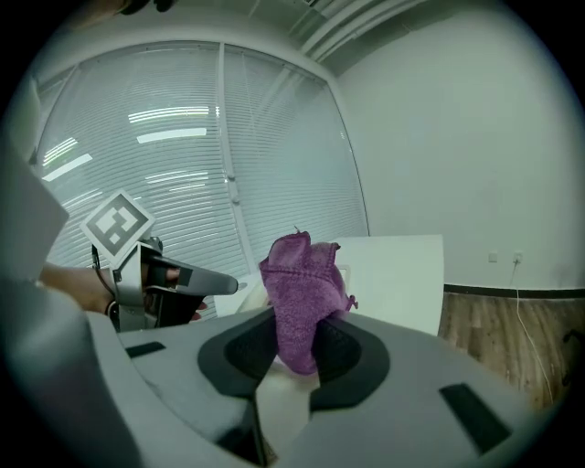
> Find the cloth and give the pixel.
(301, 283)
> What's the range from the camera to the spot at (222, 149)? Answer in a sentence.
The spot at (222, 149) appears at a camera distance of 52.0 centimetres.
